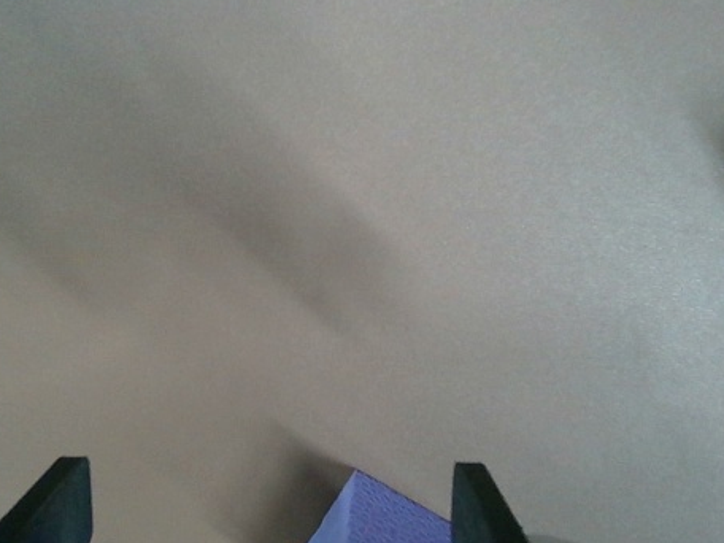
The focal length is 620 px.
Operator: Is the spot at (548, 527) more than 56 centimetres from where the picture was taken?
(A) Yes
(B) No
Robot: B
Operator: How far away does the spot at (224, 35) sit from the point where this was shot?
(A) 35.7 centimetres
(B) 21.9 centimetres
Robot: B
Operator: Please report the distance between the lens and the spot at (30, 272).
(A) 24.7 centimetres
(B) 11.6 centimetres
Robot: A
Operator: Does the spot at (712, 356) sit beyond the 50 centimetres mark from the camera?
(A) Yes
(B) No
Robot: B
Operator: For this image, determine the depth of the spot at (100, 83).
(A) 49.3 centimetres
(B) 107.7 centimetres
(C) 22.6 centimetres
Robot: C
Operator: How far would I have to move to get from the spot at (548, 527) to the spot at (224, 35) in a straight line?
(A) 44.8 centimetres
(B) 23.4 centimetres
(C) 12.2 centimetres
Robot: B
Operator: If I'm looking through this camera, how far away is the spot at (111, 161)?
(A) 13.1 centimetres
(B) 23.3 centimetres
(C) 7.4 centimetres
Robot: B
